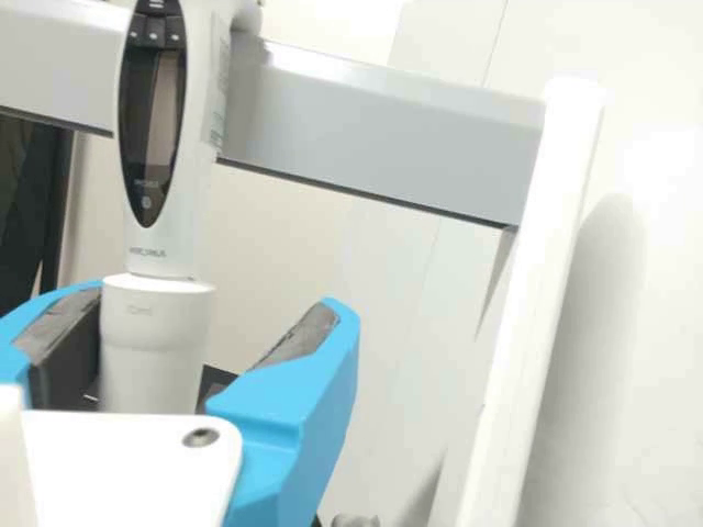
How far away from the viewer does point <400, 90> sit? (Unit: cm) approx. 18cm
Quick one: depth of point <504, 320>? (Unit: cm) approx. 18cm
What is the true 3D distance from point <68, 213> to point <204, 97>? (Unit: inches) approx. 41in
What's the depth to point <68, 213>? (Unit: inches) approx. 41in
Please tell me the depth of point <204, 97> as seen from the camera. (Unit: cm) approx. 15cm
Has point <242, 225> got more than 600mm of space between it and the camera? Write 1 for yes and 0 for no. 1
